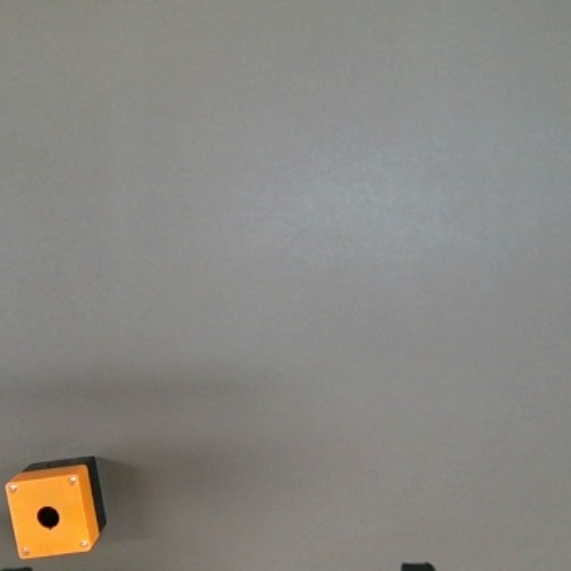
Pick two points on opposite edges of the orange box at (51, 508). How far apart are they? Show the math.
Actual size ≈ 8.7 cm
Opposite edges: (9, 515), (101, 500)
Apparent size = √((101 - 9)² + (515 - 500)²) = 93 px
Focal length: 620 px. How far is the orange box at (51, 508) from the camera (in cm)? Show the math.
Distance from the camera = focal length · actual size / apparent size = 620 · 8.7 / 93 = 58.0 cm
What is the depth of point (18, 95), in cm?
59.9
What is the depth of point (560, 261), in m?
0.608
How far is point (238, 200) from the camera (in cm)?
60.7
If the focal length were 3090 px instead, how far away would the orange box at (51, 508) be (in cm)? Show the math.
Distance from the camera = focal length · actual size / apparent size = 3090 · 8.7 / 93 = 289.1 cm
